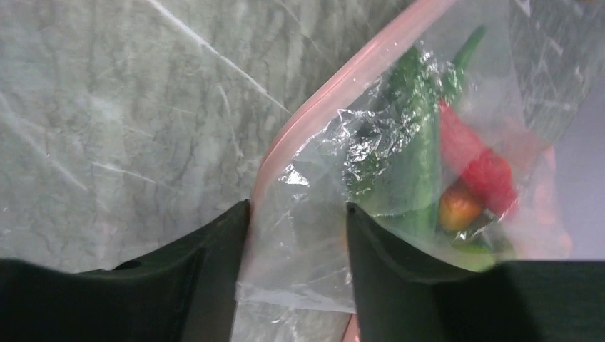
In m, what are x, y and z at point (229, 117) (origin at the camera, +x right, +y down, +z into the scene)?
(-0.044, -0.029, 0.173)

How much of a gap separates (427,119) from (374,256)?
0.118 metres

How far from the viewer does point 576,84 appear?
416 millimetres

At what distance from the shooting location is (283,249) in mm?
143

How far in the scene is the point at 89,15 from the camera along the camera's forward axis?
0.122m

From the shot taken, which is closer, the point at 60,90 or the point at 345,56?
the point at 60,90

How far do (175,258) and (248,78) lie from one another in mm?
115

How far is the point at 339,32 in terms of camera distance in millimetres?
186

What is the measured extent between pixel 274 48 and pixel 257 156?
0.065 metres

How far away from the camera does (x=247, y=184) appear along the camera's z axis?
0.201 m

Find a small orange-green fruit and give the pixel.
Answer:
(459, 205)

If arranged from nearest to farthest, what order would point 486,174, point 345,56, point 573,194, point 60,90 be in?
point 60,90, point 345,56, point 486,174, point 573,194

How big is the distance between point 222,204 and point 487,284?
7.05 inches

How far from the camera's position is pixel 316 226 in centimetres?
14.8

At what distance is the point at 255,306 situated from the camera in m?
0.264

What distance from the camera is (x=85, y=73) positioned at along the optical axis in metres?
0.129

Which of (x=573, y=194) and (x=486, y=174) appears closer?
(x=486, y=174)

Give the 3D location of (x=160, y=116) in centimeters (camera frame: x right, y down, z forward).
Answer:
(-7.4, -2.6, 15.3)

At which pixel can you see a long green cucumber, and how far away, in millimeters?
(417, 142), 175 millimeters
